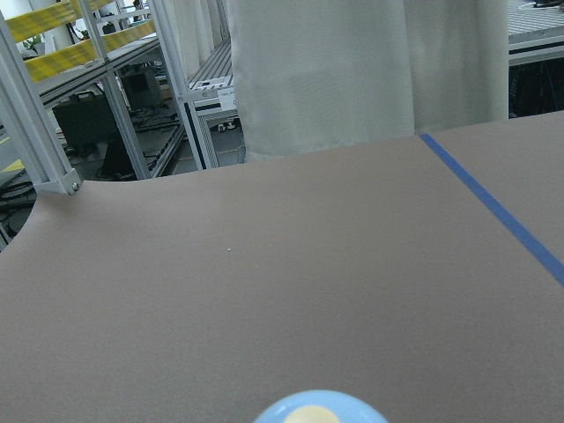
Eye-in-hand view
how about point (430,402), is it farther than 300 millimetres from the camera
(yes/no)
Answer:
no
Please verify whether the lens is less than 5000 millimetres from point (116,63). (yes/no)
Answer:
yes
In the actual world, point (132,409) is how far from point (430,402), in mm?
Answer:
142 millimetres
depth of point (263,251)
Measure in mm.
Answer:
304 millimetres
